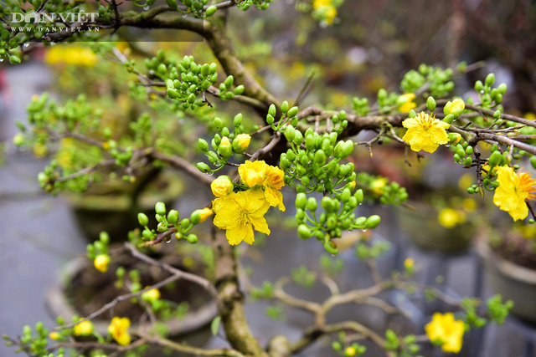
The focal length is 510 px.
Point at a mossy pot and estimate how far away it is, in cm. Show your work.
Location: (107, 289)
Opposite edges: (48, 289), (216, 308)
Span in pixels = √((216 − 48)² + (308 − 289)²) = 169 px
True span ≈ 37.9 cm
Depth = focal length × true span / span in pixels = 510 × 37.9 / 169 = 114.4 cm
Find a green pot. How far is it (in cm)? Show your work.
Location: (122, 205)
Opposite edges: (76, 221), (183, 185)
Span in pixels = √((183 − 76)² + (221 − 185)²) = 113 px
True span ≈ 32.6 cm
Depth = focal length × true span / span in pixels = 510 × 32.6 / 113 = 147.1 cm
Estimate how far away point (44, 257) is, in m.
1.712
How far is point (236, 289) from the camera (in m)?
0.775
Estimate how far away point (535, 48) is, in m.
1.769
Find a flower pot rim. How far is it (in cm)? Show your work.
Location: (100, 323)
Opposite edges: (47, 292), (208, 323)
Span in pixels = √((208 − 47)² + (323 − 292)²) = 164 px
True span ≈ 34.7 cm
Depth = focal length × true span / span in pixels = 510 × 34.7 / 164 = 107.9 cm
